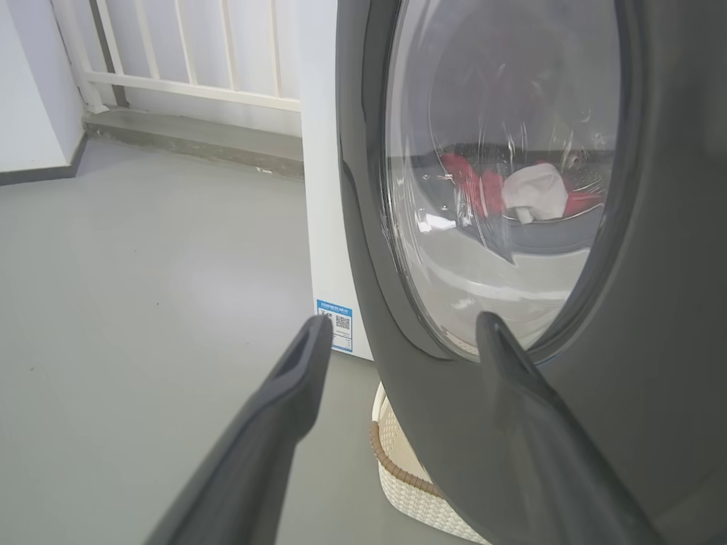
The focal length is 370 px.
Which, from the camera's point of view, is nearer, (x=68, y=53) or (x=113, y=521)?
(x=113, y=521)

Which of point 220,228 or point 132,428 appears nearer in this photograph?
point 132,428

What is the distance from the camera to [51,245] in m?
1.050

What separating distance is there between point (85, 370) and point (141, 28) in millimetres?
1268

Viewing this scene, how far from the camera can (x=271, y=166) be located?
1406mm

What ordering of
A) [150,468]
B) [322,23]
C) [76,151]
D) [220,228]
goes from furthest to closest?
[76,151] > [220,228] > [150,468] > [322,23]

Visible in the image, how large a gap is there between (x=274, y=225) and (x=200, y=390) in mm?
605

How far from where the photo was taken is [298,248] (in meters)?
1.053

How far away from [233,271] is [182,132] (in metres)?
0.834

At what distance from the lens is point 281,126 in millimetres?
1462

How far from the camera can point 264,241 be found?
108.1 cm

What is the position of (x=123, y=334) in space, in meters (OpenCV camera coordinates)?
(-0.477, 0.124, 0.775)

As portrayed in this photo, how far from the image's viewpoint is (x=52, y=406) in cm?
63.2

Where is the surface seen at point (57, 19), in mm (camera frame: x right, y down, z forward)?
(-1081, -899, 1381)

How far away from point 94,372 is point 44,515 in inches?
10.04

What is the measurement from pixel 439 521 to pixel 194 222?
105.3cm

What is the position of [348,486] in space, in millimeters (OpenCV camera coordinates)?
(-21, 310, 521)

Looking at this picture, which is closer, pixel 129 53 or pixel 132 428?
pixel 132 428

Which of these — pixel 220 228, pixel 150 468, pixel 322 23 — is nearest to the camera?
pixel 322 23

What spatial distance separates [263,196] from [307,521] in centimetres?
106.4

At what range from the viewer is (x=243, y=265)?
98.2cm

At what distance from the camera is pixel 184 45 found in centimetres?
137.6

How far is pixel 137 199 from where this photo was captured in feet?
4.224
